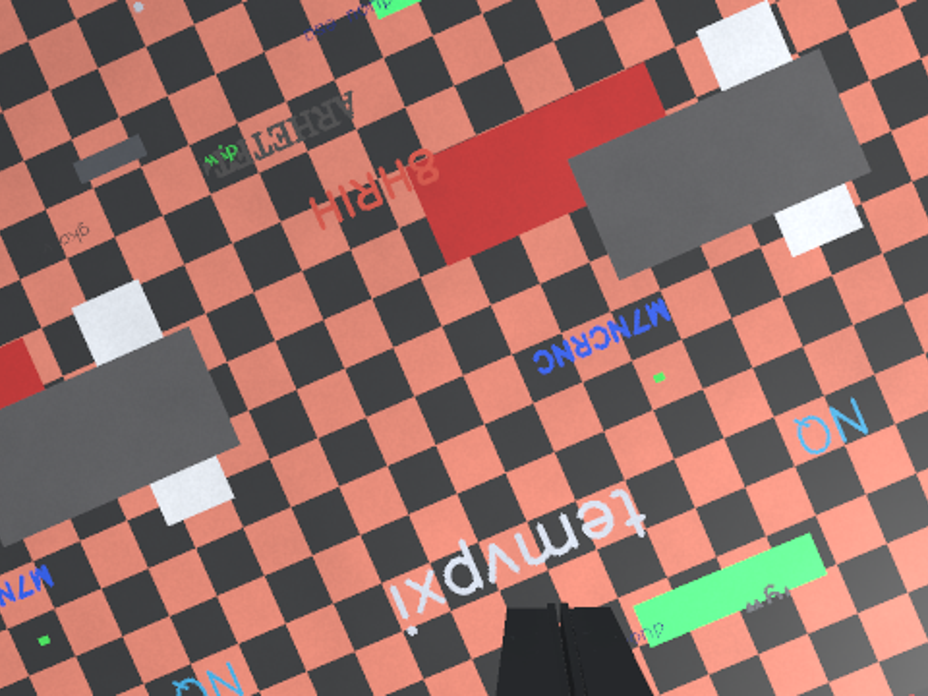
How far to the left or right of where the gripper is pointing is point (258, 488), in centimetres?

6.3 cm to the left

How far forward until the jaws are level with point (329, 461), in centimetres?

around 10.0 cm

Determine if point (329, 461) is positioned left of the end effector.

yes

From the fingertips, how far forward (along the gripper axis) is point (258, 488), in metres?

around 0.100 m

